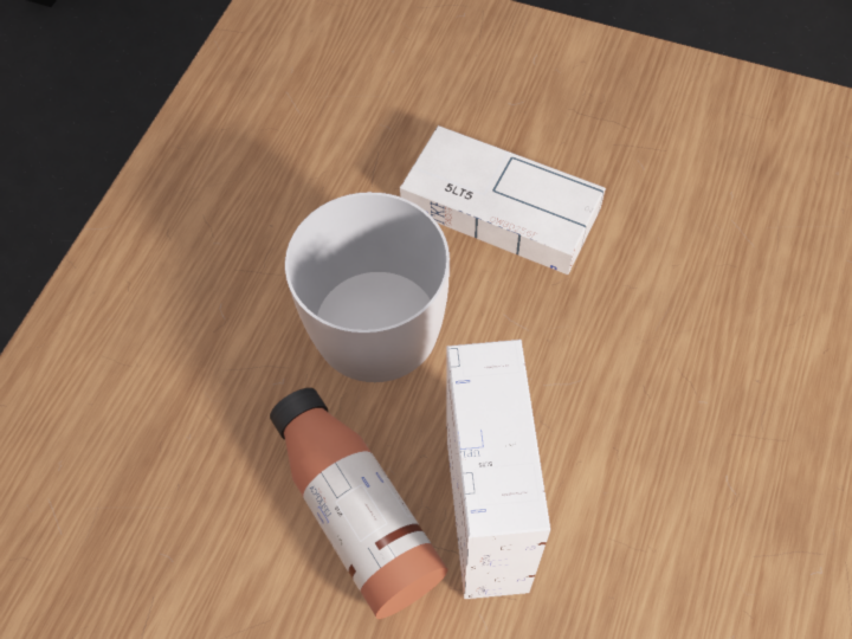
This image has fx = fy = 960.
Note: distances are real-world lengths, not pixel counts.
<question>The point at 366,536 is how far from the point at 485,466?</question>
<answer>~97 millimeters</answer>
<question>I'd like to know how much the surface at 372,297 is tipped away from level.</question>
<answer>~0°</answer>
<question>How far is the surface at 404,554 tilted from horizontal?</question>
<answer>~13°</answer>
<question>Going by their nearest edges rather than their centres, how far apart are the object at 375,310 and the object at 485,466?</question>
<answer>~41 millimeters</answer>
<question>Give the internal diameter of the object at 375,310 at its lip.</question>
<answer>~85 millimeters</answer>
